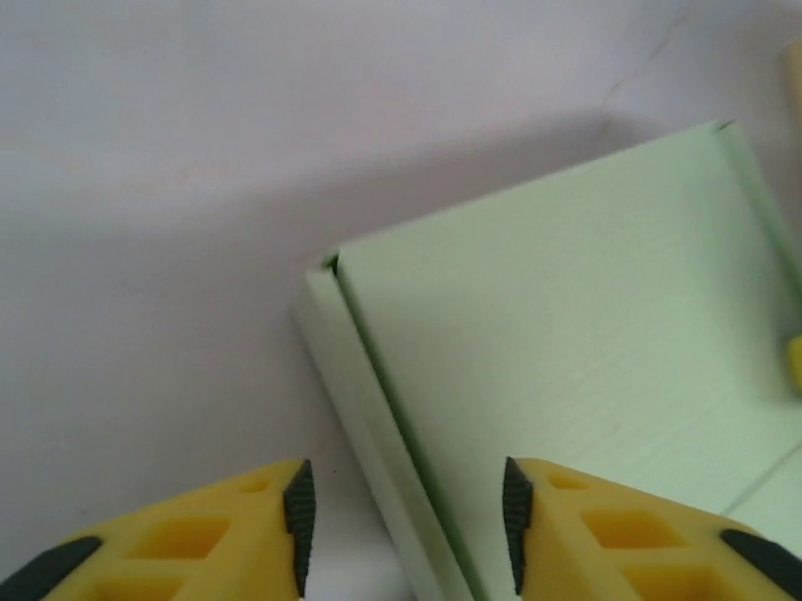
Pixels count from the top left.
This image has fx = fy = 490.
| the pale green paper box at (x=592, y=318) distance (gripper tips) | 69 mm |
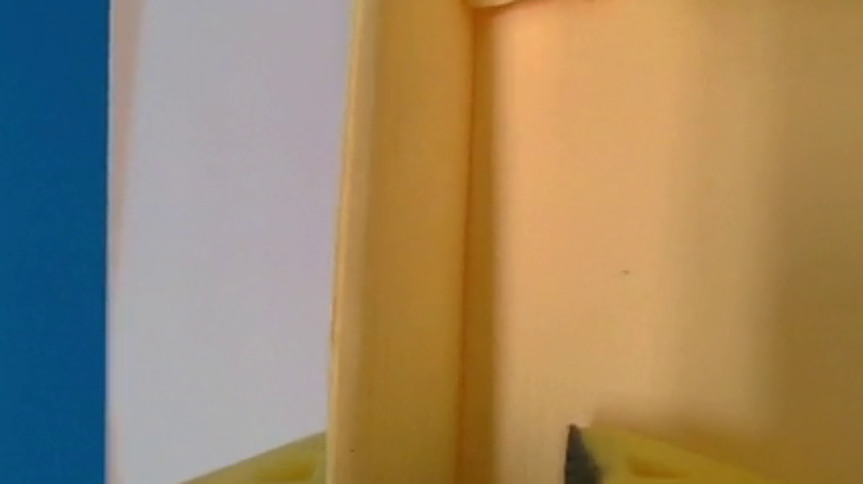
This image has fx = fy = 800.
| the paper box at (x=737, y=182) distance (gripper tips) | 54 mm |
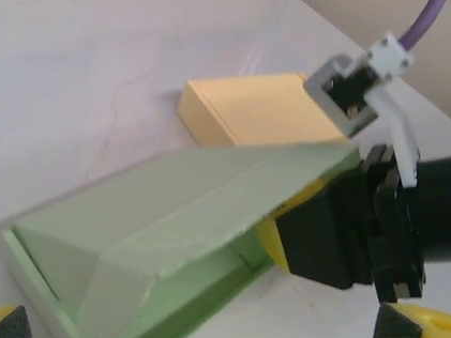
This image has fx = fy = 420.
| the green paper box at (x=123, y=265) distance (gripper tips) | 70 mm |
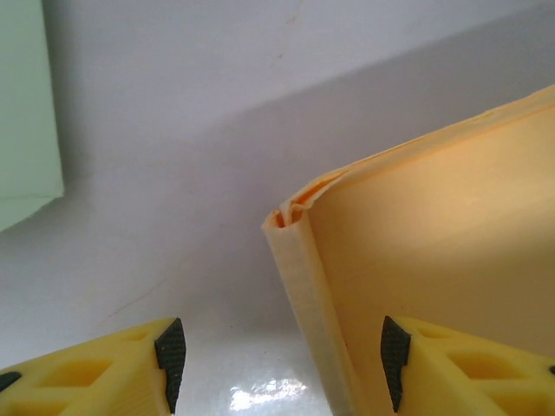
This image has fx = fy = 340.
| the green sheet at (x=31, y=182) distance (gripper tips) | 96 mm |
